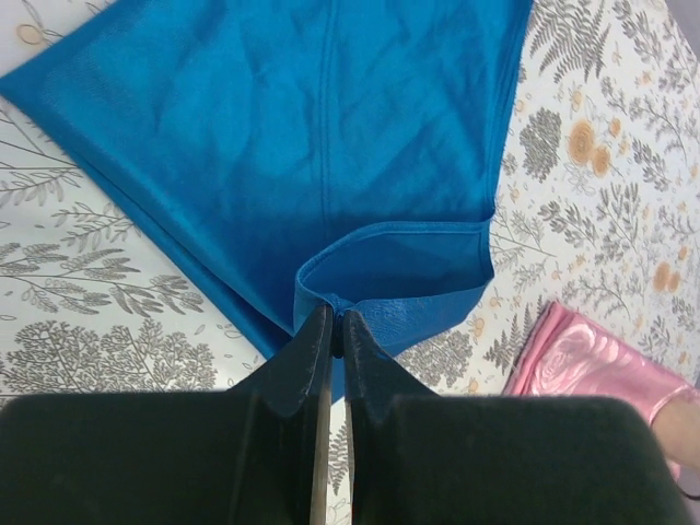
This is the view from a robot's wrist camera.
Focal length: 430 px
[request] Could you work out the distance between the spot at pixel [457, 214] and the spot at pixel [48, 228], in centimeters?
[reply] 26.8
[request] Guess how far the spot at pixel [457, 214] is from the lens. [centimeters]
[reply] 33.6
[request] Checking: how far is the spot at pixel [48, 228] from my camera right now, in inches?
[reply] 8.1
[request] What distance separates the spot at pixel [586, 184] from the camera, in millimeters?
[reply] 421
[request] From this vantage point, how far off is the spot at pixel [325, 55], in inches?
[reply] 10.2
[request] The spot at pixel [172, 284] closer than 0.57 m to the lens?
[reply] Yes
